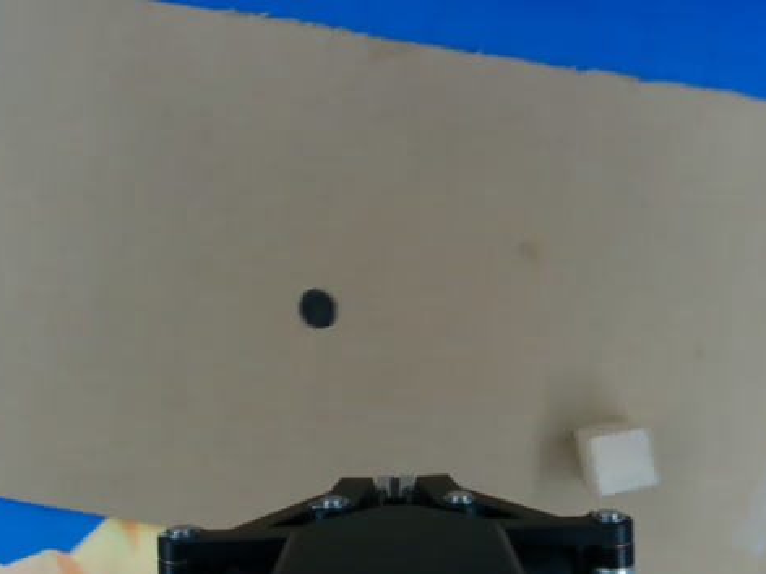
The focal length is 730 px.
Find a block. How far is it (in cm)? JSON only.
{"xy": [619, 471], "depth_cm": 38.4}
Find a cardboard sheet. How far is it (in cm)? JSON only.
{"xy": [580, 237], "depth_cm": 40.5}
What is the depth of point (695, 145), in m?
0.408
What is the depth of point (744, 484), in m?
0.401
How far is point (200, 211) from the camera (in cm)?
40.4
